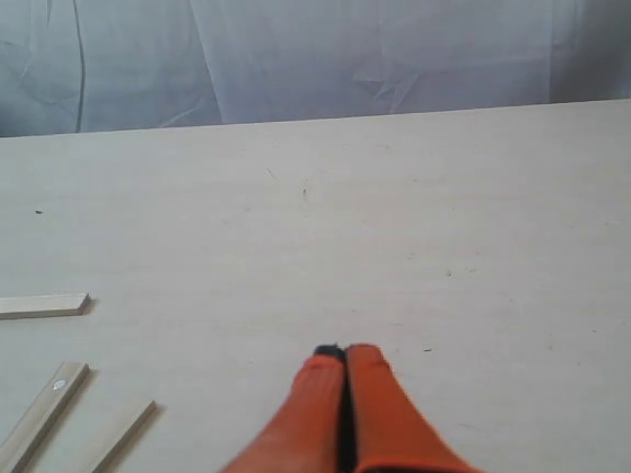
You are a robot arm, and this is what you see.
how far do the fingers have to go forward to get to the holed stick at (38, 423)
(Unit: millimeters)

171 mm

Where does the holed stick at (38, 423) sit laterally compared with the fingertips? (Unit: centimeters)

left by 18.5 cm

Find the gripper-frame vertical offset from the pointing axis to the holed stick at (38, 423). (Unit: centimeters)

down by 14.6 cm

